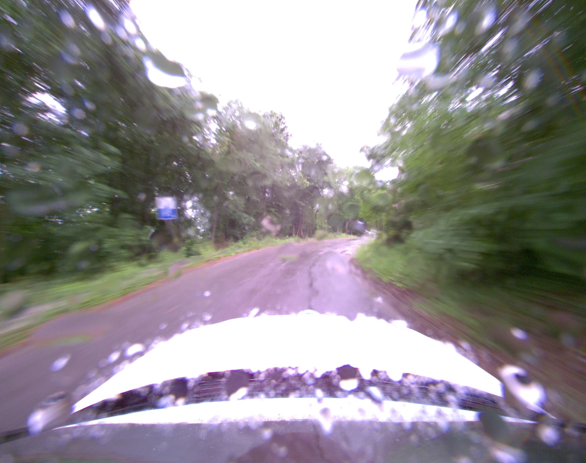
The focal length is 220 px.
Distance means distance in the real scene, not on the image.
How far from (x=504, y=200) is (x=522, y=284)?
138cm

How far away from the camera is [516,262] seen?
4.04 metres

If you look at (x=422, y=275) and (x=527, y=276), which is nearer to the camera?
(x=527, y=276)

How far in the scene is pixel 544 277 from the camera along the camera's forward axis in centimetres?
339

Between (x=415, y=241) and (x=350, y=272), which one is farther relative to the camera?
(x=350, y=272)

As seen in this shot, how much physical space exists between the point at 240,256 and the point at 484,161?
11952mm

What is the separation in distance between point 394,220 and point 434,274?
5.32 m

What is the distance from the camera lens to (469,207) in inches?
145

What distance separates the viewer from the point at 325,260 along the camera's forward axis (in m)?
11.5

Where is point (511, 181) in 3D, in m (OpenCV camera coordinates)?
(3.48, -0.78, 3.50)

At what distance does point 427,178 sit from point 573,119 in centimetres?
528

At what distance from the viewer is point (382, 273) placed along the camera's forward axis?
6886 mm

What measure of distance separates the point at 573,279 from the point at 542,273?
33 cm

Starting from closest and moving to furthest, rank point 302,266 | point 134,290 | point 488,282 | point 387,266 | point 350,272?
point 488,282, point 134,290, point 387,266, point 350,272, point 302,266

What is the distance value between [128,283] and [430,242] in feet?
24.4

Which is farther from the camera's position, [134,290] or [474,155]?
[134,290]

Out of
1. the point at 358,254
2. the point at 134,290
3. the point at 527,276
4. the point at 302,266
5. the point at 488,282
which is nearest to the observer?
the point at 527,276

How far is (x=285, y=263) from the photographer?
10.5 m

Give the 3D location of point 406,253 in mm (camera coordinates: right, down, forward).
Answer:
(3891, 731, 7576)

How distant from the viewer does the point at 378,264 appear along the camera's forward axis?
763 cm

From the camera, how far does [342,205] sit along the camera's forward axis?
206 feet

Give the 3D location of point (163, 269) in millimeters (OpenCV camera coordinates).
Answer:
(-4428, 1297, 7748)

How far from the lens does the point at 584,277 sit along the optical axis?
9.45 feet
